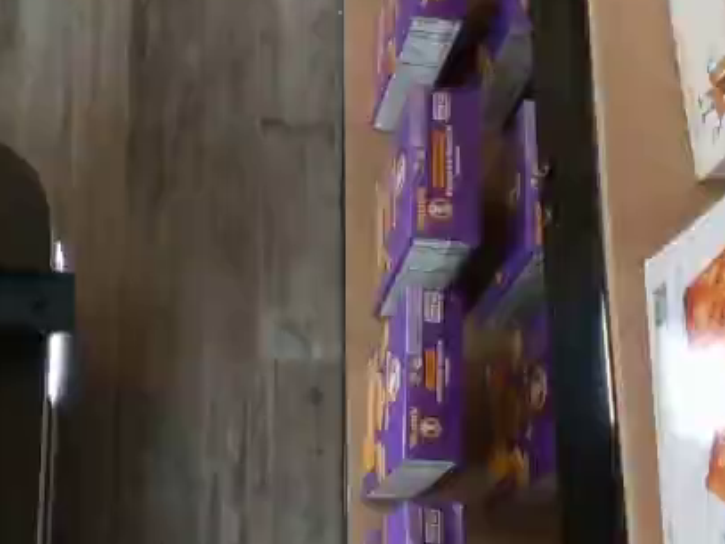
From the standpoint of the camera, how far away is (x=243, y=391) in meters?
1.068

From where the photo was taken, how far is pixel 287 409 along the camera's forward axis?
1066 mm

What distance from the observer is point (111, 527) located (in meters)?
1.016

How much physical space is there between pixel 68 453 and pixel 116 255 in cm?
20.8

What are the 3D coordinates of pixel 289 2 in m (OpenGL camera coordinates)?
(-0.082, 0.301, -1.234)

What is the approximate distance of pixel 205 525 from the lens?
3.362ft

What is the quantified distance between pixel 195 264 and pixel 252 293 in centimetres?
6.6

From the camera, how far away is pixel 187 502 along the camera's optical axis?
1.030 meters

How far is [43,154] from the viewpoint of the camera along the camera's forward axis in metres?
1.138

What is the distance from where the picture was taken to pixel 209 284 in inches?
43.41

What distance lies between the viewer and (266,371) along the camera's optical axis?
3.533 feet

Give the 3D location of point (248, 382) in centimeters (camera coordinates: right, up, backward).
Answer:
(-11.5, -11.1, -107.1)

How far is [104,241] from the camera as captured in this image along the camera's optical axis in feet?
3.636

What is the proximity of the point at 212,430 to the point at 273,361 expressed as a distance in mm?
93

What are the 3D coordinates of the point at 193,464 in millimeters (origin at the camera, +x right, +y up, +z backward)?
(-167, -189, -1042)
